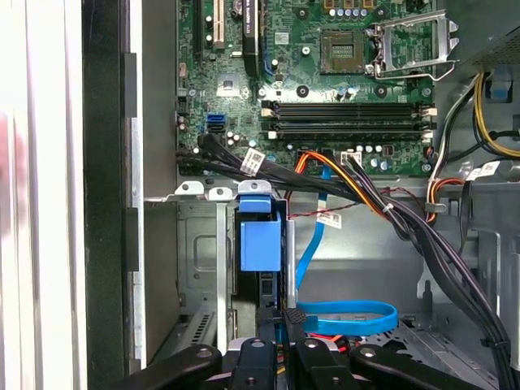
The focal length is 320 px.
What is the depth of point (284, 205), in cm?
18.0
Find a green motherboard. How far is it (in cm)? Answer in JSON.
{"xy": [318, 50], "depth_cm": 30.8}
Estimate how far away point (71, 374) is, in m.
0.334
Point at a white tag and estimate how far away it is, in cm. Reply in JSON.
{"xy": [253, 160], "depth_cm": 23.9}
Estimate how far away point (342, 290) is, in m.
0.329
